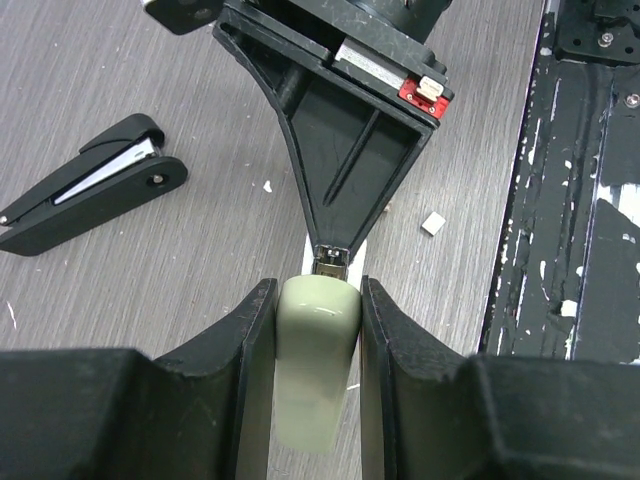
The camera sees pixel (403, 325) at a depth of 94 mm.
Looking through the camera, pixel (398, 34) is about 145 mm away.
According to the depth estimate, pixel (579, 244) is 299 mm from the camera.
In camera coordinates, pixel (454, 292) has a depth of 301 mm.
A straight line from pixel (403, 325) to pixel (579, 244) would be 272 mm long.
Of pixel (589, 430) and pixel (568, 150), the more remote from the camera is pixel (568, 150).
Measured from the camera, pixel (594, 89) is 320 mm away.
